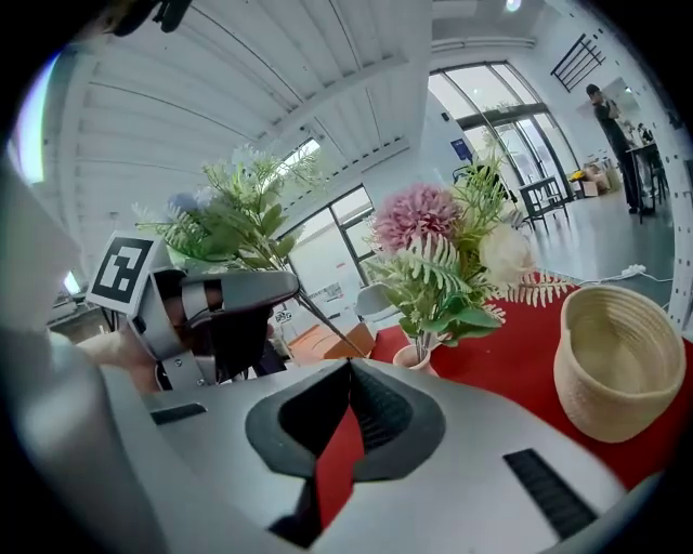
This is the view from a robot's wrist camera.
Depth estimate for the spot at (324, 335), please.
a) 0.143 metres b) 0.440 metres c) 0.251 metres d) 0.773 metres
b
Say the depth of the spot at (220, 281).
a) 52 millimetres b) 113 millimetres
b
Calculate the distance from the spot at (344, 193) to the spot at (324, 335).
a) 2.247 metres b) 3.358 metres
b
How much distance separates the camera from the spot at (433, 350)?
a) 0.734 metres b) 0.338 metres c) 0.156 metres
b
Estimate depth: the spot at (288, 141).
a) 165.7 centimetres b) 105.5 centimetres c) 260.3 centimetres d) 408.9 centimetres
a
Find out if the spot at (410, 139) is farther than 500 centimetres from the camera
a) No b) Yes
a
